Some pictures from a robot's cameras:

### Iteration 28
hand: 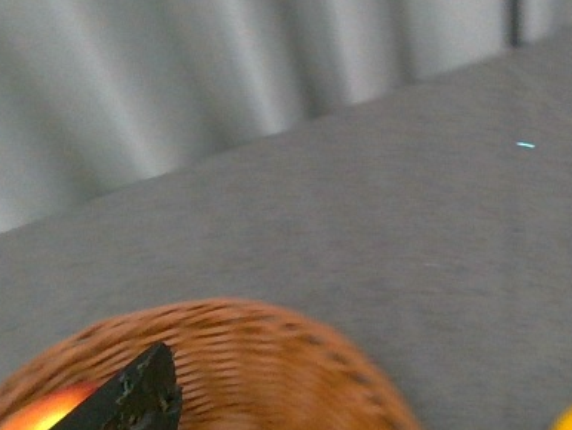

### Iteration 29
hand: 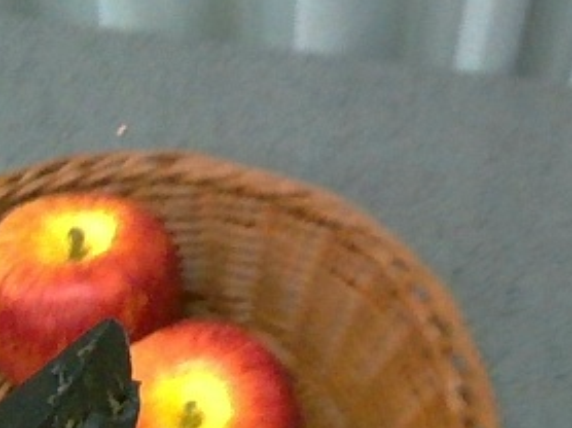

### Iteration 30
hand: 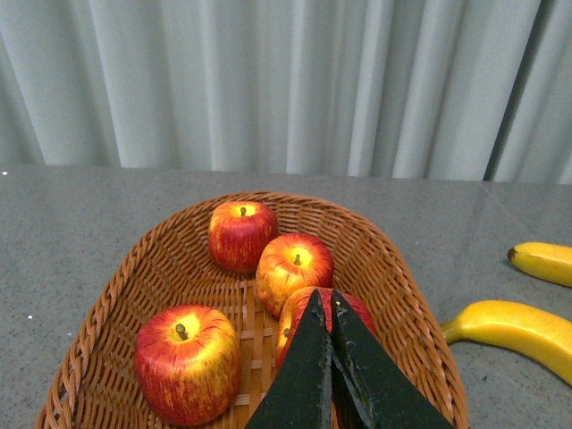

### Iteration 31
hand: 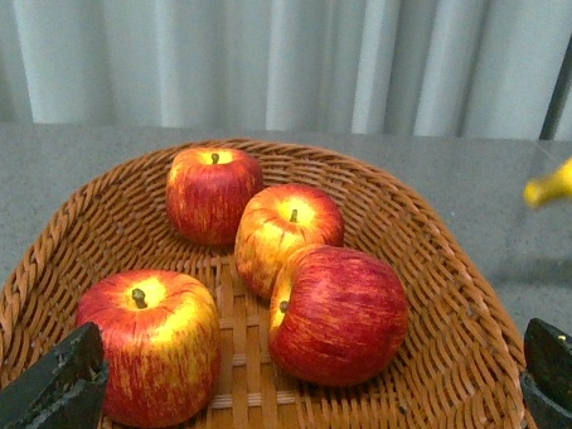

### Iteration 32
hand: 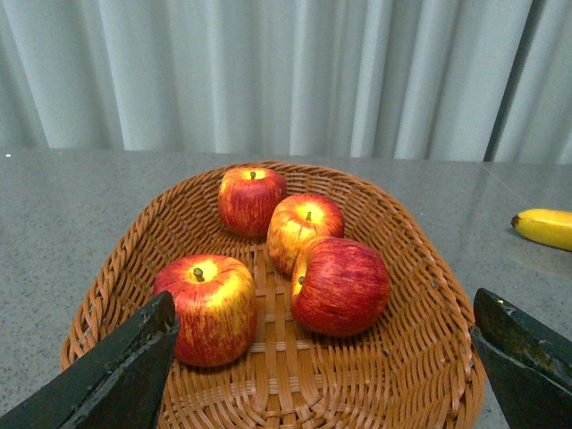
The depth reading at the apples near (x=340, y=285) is 23 centimeters.
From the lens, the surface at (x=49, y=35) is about 55 centimeters away.
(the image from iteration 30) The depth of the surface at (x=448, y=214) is 53 centimeters.
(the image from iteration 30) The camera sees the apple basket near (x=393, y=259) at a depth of 31 centimeters.
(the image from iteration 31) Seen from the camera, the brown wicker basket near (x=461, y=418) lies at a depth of 22 centimeters.
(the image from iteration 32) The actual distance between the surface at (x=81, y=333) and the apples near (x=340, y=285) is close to 15 centimeters.
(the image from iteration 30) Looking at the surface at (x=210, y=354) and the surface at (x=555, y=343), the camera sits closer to the surface at (x=210, y=354).
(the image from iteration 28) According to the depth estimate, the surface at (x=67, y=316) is 44 centimeters from the camera.
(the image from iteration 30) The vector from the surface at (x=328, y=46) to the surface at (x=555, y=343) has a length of 48 centimeters.
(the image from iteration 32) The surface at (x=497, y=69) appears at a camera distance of 57 centimeters.
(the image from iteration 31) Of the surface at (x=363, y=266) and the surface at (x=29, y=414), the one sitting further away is the surface at (x=363, y=266).
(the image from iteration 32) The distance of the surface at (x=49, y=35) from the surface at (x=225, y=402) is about 62 centimeters.
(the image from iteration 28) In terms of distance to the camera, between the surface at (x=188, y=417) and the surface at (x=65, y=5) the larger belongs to the surface at (x=65, y=5).
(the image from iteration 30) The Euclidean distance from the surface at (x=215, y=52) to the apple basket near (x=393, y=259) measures 41 centimeters.
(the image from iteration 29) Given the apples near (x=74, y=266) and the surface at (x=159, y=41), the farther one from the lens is the surface at (x=159, y=41).
